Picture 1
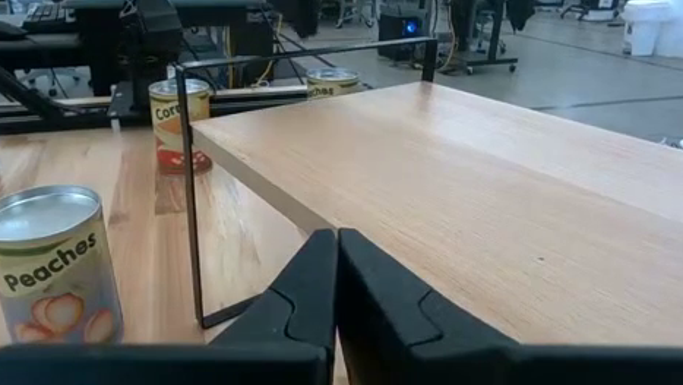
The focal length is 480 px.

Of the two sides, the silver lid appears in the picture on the left.
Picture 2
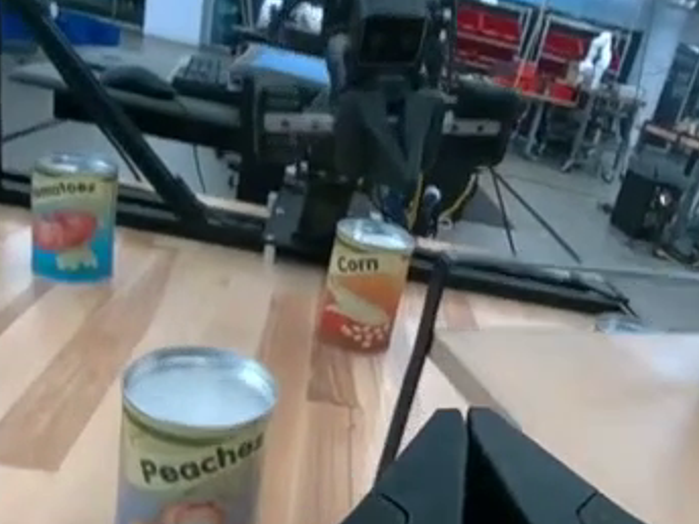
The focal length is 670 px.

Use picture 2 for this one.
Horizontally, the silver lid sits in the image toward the left.
